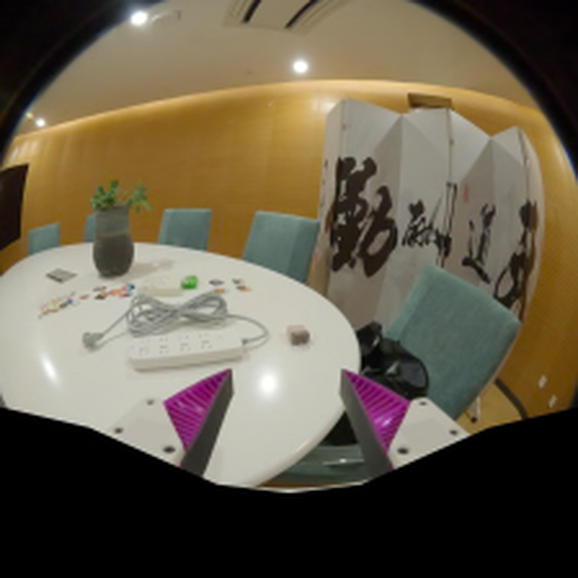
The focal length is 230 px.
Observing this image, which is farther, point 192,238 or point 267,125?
point 267,125

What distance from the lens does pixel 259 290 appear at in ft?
2.490

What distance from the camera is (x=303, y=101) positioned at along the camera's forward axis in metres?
2.028

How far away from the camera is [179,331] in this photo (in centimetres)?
47.6

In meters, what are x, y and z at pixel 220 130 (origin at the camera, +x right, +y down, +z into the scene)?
(-0.905, -2.088, 2.341)

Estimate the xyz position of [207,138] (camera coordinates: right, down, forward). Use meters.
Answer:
(-1.095, -2.021, 2.394)

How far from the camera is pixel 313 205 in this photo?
2.449 metres

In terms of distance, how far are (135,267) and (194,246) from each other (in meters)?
0.788

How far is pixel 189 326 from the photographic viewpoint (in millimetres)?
500

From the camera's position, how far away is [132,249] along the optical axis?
0.765 metres

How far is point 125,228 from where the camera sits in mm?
693

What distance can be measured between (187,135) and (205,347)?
324.3 cm

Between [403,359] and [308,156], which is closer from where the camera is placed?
[403,359]

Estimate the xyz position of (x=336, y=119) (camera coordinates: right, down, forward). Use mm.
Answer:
(315, -1111, 1158)

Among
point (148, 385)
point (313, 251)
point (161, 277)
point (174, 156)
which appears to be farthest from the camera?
point (174, 156)

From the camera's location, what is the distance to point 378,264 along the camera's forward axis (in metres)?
1.475

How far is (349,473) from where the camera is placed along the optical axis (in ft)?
1.389

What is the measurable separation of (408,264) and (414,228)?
231 mm

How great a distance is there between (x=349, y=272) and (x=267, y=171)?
1749 mm

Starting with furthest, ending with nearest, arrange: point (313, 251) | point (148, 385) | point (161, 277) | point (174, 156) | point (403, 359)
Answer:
point (174, 156)
point (313, 251)
point (161, 277)
point (403, 359)
point (148, 385)

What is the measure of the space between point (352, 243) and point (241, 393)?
4.097ft

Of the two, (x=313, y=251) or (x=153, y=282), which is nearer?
(x=153, y=282)

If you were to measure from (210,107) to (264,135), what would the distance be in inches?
40.71
